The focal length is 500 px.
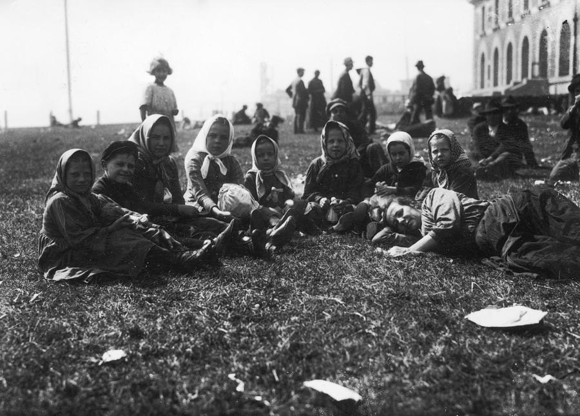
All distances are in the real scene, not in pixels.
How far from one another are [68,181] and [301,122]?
13.8 metres

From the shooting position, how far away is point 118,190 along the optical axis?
4945mm

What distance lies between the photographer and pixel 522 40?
1217 inches

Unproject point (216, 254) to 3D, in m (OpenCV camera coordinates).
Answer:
(-0.65, 0.41, 4.48)

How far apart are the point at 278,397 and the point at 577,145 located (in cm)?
777

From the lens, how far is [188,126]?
2645 cm

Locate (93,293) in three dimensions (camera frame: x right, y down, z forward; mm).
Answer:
(-1500, 658, 3854)

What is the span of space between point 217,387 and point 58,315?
5.03ft

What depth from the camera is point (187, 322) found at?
131 inches

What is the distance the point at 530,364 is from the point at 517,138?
7580 millimetres

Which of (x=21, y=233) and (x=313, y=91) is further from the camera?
(x=313, y=91)

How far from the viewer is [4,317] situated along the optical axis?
3.48m

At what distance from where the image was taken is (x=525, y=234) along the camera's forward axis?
400 centimetres

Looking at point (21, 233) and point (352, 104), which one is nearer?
point (21, 233)

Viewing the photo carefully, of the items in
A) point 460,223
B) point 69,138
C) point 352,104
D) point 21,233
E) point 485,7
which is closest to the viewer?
point 460,223

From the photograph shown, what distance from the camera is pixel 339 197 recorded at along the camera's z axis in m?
6.23

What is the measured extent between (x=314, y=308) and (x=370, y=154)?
13.4 feet

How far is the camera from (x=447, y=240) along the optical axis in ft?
14.7

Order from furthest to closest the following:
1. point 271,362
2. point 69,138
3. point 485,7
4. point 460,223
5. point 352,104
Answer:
1. point 485,7
2. point 69,138
3. point 352,104
4. point 460,223
5. point 271,362

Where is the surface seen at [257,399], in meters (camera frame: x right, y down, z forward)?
(-0.16, 0.93, 2.45)

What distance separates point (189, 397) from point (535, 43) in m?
30.9

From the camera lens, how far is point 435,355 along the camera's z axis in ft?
9.18

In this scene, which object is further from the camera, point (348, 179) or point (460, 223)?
point (348, 179)
